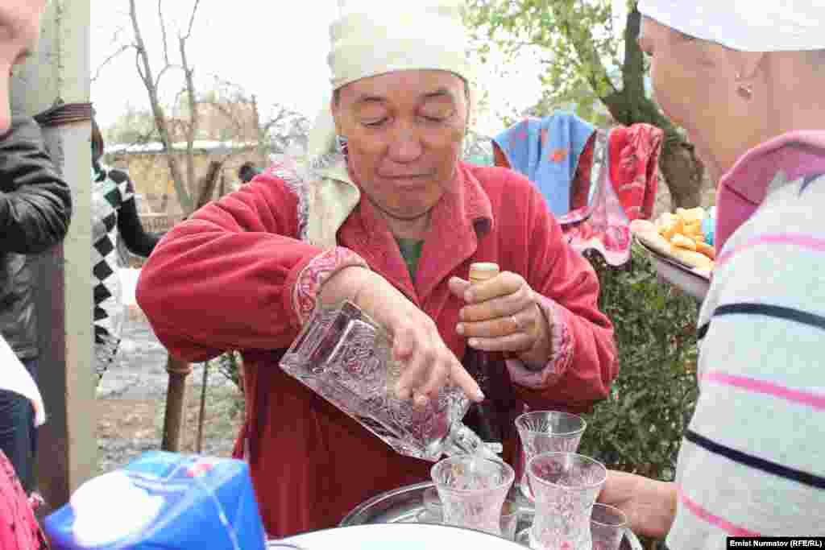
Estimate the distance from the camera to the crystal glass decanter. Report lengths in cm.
Around 97.1 cm.
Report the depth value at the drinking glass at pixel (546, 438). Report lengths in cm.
I'd estimate 96.3 cm.
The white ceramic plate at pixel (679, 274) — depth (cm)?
126.9 cm or so.
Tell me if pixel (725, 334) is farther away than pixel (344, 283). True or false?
False
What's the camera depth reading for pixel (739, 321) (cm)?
Somewhere near 73.4 cm.
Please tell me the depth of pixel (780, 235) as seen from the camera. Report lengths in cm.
Around 73.6 cm.
